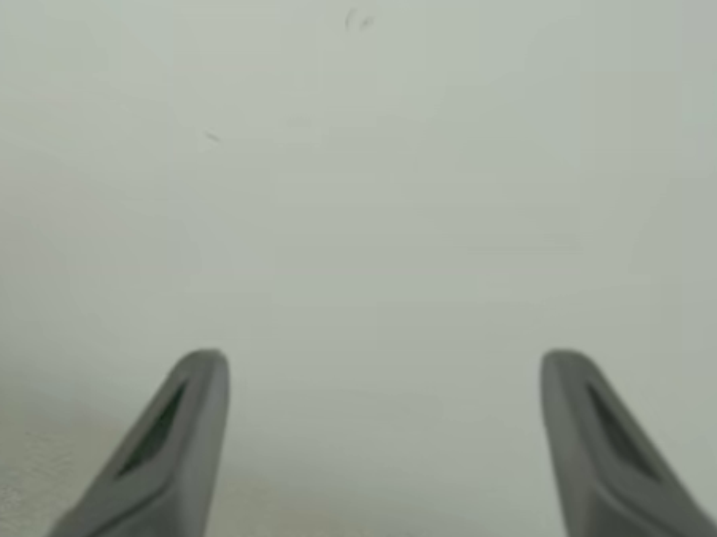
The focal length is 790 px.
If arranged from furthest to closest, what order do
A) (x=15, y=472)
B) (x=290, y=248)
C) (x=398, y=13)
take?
(x=290, y=248)
(x=398, y=13)
(x=15, y=472)

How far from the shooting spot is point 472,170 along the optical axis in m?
0.509

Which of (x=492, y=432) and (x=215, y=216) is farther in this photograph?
(x=215, y=216)

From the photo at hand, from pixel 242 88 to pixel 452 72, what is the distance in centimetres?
16.1

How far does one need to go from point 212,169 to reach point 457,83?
7.95 inches

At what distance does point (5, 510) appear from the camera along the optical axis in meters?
0.351

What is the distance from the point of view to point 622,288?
0.477 metres

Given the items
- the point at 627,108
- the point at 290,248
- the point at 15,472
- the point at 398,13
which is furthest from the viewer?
the point at 290,248

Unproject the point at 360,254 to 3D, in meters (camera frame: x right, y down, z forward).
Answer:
(0.001, -0.009, 0.553)

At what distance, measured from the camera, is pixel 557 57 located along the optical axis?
476 millimetres

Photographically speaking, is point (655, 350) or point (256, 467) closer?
point (655, 350)

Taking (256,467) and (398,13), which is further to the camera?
(256,467)

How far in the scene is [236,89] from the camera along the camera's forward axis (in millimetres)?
580

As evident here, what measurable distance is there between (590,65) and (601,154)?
53mm

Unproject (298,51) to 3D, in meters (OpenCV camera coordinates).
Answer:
(-0.042, -0.150, 0.553)

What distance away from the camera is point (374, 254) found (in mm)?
549

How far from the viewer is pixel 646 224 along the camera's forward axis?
46.6 cm

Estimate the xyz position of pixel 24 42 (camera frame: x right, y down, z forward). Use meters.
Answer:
(-0.278, -0.188, 0.664)

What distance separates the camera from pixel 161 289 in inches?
25.14

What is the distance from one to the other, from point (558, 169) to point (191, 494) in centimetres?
42.9

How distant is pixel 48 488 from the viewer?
38.0 cm

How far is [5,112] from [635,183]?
1.724ft

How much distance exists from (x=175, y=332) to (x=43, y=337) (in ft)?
0.508
